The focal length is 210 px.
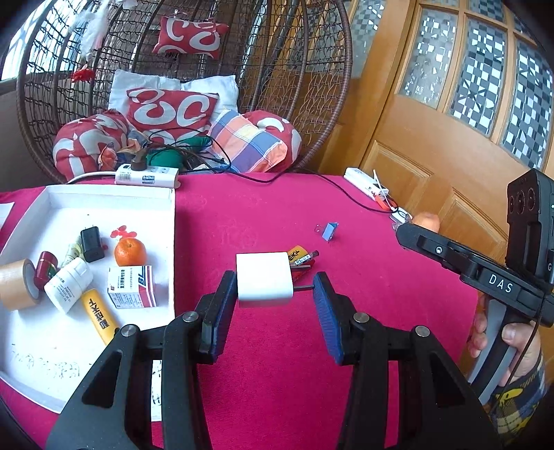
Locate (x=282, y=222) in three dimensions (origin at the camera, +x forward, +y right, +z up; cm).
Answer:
(38.5, 1.2, 1.7)

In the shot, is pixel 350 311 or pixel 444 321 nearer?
pixel 350 311

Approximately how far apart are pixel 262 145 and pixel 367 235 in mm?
333

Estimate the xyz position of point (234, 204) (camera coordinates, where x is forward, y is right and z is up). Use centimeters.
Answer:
(38.7, -7.5, 5.1)

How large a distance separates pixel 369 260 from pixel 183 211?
33.5 cm

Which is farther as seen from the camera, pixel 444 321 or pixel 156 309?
pixel 444 321

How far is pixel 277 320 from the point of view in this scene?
229mm

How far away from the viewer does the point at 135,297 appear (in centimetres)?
17.3

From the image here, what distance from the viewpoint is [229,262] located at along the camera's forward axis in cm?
27.6

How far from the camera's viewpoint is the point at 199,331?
71mm

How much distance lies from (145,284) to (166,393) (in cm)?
17.3

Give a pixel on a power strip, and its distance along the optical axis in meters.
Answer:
(147, 175), 0.332 meters

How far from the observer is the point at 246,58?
70.4 cm

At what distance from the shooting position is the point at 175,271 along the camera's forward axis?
0.779 feet

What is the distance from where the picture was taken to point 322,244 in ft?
1.20

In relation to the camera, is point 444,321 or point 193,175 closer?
point 444,321

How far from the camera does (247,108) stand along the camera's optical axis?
0.79 metres

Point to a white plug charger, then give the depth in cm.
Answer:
(264, 279), 10.8 cm

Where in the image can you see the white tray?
(166, 277)

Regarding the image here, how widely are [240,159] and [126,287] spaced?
1.419 ft
